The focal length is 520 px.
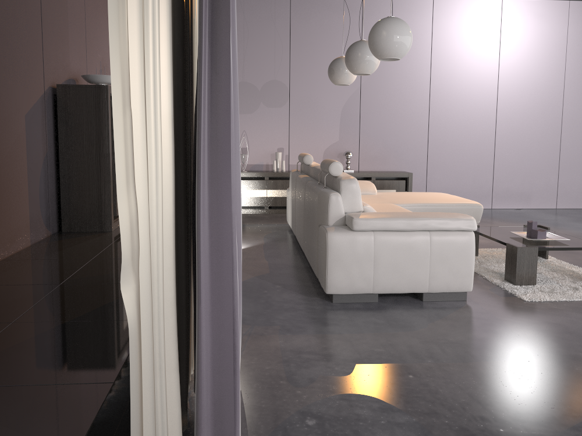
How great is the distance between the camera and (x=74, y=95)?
366 cm

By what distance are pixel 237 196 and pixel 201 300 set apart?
358 mm

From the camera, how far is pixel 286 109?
711cm

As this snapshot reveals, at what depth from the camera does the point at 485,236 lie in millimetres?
4024

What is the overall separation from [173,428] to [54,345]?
0.54 meters

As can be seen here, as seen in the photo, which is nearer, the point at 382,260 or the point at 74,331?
the point at 74,331

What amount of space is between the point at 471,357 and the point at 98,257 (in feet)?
6.84

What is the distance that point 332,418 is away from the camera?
6.21ft

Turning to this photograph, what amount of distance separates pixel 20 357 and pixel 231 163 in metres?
0.92

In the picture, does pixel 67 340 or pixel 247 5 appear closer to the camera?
pixel 67 340

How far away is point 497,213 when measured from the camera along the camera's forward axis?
23.6 ft

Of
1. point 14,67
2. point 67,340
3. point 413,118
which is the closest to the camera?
point 67,340

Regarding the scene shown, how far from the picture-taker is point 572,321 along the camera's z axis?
2.92 metres

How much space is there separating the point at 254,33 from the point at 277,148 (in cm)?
160

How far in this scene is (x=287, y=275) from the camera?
3806 millimetres

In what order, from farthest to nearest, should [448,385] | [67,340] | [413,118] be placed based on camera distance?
[413,118]
[448,385]
[67,340]

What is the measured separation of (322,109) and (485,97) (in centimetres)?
237

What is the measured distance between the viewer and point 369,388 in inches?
83.6

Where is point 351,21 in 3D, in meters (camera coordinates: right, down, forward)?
(0.83, -2.71, 7.00)

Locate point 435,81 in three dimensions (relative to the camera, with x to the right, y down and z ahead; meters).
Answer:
(2.04, -1.93, 7.23)

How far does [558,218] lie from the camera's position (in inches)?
266

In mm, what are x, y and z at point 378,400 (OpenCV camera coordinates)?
(335, 703, 2021)
